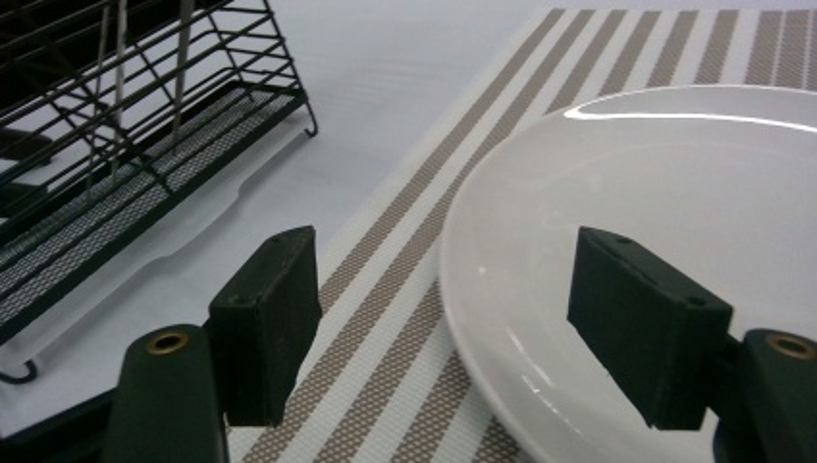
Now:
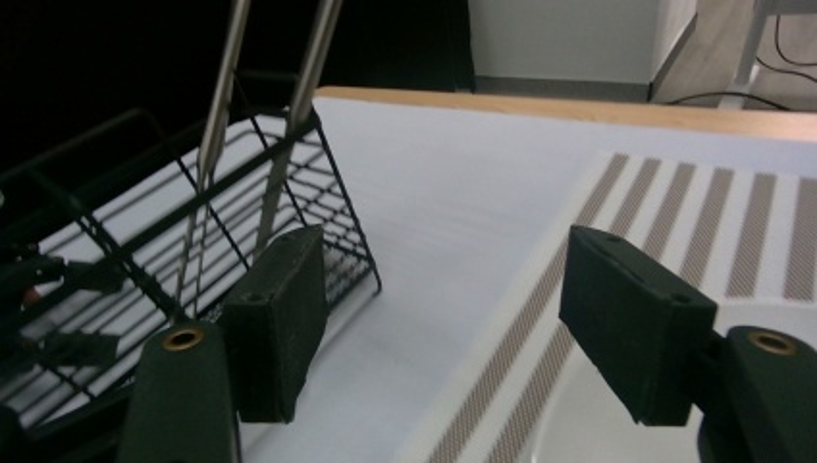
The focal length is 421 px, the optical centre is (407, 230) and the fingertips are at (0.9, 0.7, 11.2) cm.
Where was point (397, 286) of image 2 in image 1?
[335, 128]
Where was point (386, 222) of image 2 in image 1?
[326, 81]
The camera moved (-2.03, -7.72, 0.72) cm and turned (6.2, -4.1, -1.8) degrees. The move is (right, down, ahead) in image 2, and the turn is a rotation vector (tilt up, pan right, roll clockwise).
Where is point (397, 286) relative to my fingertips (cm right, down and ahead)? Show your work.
In image 1: (335, 128)
Lens distortion: small
Corrected for the turn = (335, 128) rotated by (-6.2, 4.1, 1.8) degrees = (369, 174)
Disparity in y = 174 - 286 = -112 px
Pixels from centre = 174 - 230 = -56 px
Depth = (focal length * move down - pixels from centre * move ahead) / disparity = (421 * (-7.72) - (-56) * 0.72) / (-112) = (-3250.12 - (-40.32)) / (-112) = -3209.8 / (-112) = 28.7 cm
Right of the camera = (x - centre x) * depth / focal length = (397 - 407) * 28.7 / 421 = -0.7 cm
Down from the camera = (y - centre y) * depth / focal length = (286 - 230) * 28.7 / 421 = 3.8 cm
Offset = (right, down, depth) - fingertips = (-0.7, 3.8, 28.7) - (0.9, 0.7, 11.2) = (-1.6, 3.1, 17.5) cm
Between the fingers? no
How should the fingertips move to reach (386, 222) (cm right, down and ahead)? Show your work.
In image 1: (326, 81)
Lens distortion: small
Corrected for the turn = (326, 81) rotated by (-6.2, 4.1, 1.8) degrees = (363, 130)
Disparity in y = 130 - 222 = -92 px
Pixels from centre = 130 - 230 = -100 px
Depth = (focal length * move down - pixels from centre * move ahead) / disparity = (421 * (-7.72) - (-100) * 0.72) / (-92) = (-3250.12 - (-72)) / (-92) = -3178.12 / (-92) = 34.5 cm
Right of the camera = (x - centre x) * depth / focal length = (386 - 407) * 34.5 / 421 = -1.7 cm
Down from the camera = (y - centre y) * depth / focal length = (222 - 230) * 34.5 / 421 = -0.7 cm
Offset = (right, down, depth) - fingertips = (-1.7, -0.7, 34.5) - (0.9, 0.7, 11.2) = (-2.6, -1.4, 23.3) cm
Between the fingers? no
